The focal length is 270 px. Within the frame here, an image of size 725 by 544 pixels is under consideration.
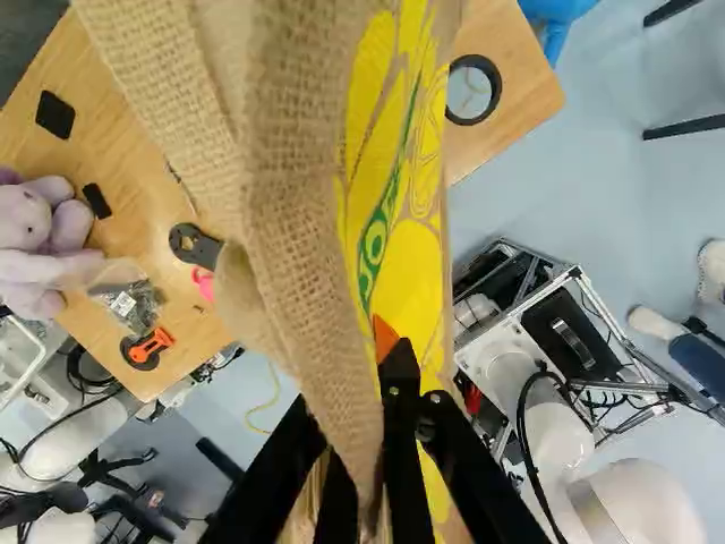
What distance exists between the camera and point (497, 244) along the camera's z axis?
1.105 m

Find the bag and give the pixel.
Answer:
(295, 170)

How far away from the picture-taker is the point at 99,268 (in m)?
0.505

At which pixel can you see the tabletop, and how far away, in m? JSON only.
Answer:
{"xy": [167, 224], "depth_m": 0.498}

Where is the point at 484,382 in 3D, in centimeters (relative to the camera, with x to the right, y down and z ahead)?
(28.7, 25.9, 69.5)

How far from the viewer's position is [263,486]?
8.9 cm

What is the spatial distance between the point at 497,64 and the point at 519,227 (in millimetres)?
847

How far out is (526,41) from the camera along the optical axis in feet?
1.240

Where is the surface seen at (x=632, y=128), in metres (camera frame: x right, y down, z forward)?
(0.971, -0.572, 0.977)

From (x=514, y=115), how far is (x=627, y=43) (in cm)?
101.6

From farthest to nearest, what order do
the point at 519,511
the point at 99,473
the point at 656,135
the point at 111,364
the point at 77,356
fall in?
the point at 99,473
the point at 656,135
the point at 77,356
the point at 111,364
the point at 519,511

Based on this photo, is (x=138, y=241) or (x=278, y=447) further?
(x=138, y=241)

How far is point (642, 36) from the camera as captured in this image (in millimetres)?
884

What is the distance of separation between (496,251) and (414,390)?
3.579 feet

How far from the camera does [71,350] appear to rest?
804 mm

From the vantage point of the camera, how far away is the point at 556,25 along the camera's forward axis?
789mm

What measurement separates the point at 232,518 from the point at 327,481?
29 mm

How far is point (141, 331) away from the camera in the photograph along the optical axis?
55.8 centimetres
